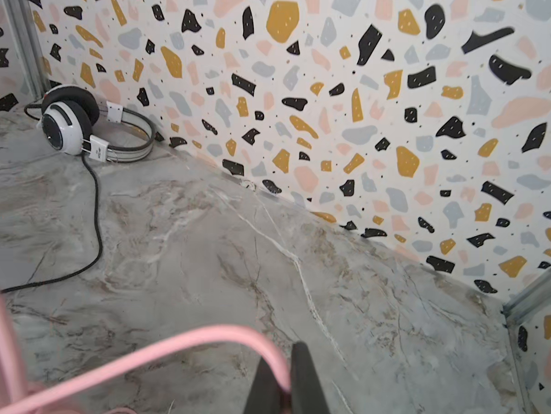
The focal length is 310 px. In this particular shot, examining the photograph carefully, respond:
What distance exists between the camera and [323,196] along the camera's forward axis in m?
0.68

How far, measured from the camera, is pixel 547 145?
46.2cm

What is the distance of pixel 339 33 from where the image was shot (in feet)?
1.58

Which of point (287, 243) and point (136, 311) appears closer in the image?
point (136, 311)

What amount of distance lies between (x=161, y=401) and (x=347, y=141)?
478 mm

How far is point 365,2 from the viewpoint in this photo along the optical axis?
17.43 inches

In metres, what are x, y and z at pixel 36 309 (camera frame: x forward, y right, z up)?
(0.448, -0.328, -0.130)

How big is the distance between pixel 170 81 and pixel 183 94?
1.43 inches

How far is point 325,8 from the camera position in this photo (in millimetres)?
467

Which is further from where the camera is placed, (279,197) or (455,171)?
(279,197)

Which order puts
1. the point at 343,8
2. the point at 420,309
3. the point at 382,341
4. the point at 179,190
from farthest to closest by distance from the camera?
the point at 179,190
the point at 420,309
the point at 382,341
the point at 343,8

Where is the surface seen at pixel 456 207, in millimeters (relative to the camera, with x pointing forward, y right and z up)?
(577, 345, 1)

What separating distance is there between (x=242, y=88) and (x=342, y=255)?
0.37 m

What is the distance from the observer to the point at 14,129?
26.02 inches

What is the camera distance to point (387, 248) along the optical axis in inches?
27.03

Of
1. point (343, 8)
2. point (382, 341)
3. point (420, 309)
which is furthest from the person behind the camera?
point (420, 309)

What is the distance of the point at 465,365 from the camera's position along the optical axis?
1.730 ft

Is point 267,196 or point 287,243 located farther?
point 267,196

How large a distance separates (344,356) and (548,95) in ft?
1.55

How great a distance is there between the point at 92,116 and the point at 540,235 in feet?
2.97

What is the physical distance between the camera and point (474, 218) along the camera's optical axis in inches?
22.73

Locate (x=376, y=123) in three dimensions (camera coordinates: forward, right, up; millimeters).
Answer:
(543, 184, 143)

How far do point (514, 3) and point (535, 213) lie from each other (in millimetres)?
332
